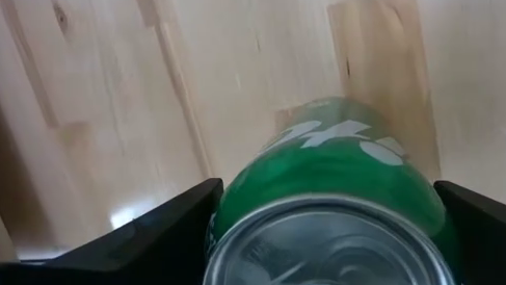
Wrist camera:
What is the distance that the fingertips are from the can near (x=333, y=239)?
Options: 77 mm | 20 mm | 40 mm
40 mm
